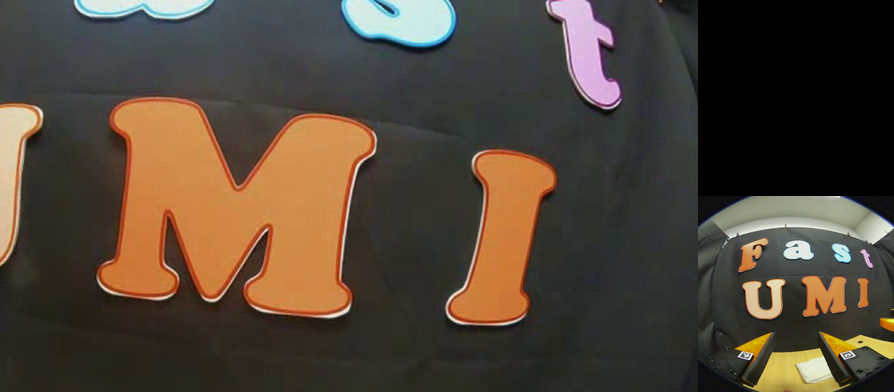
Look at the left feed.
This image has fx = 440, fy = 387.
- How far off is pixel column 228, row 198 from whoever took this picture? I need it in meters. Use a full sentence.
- Along the camera's viewing axis, pixel column 228, row 198 is 0.493 m out.
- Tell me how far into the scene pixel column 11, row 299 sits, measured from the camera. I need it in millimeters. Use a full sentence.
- The distance from the camera to pixel column 11, row 299 is 437 mm.
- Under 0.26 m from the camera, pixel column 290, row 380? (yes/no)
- no
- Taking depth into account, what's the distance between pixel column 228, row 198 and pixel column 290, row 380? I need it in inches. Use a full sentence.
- The Euclidean distance from pixel column 228, row 198 to pixel column 290, row 380 measures 11.0 in.
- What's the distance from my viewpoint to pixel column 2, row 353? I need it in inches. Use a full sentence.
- From the viewpoint of this photo, pixel column 2, row 353 is 16.9 in away.
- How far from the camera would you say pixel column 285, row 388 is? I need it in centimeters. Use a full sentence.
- Along the camera's viewing axis, pixel column 285, row 388 is 50.4 cm out.
